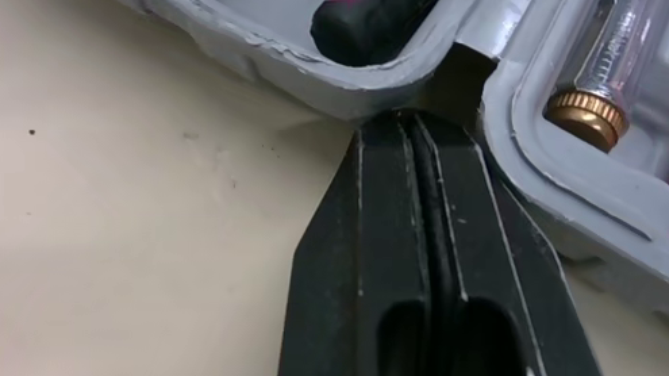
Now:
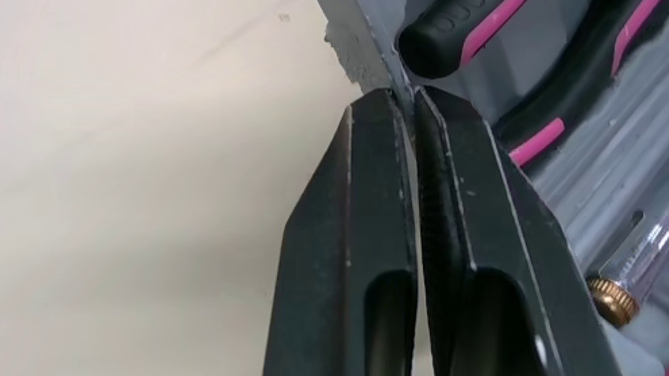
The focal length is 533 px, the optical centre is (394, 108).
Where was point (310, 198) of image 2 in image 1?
on the gripper
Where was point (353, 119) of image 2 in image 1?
on the gripper
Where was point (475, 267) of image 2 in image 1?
on the gripper
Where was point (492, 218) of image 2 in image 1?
on the gripper
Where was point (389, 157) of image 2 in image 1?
on the gripper
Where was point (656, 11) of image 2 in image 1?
out of view
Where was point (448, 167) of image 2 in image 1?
on the gripper
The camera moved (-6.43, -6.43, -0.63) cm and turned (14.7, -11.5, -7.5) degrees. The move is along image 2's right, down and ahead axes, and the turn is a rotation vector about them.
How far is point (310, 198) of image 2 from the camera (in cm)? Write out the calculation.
Match in image 1: it moves with the camera, so can't triangulate
Estimated depth ≈ 6.7 cm
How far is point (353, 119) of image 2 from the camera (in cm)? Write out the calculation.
Match in image 1: it moves with the camera, so can't triangulate
Estimated depth ≈ 7.9 cm
